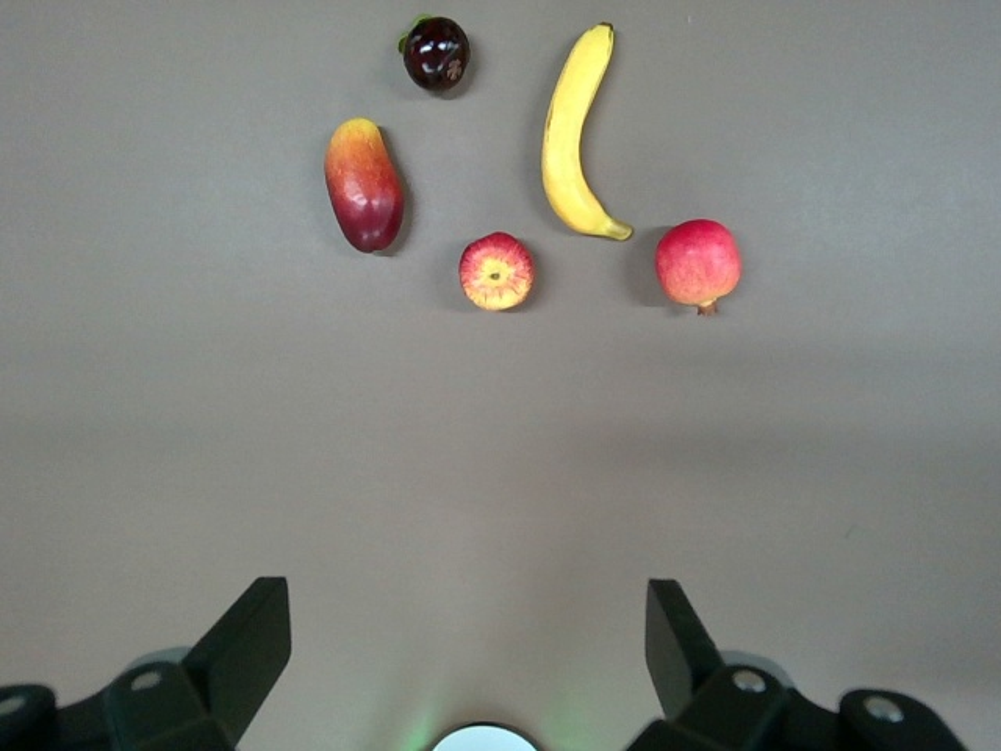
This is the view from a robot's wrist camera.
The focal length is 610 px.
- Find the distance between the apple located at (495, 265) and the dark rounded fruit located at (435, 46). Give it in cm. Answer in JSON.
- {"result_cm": 19.7}
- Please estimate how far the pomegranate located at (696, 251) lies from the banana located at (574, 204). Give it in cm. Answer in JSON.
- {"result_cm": 11.9}
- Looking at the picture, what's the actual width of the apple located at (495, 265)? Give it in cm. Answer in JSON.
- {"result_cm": 6.8}
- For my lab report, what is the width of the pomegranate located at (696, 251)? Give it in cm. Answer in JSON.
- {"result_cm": 7.7}
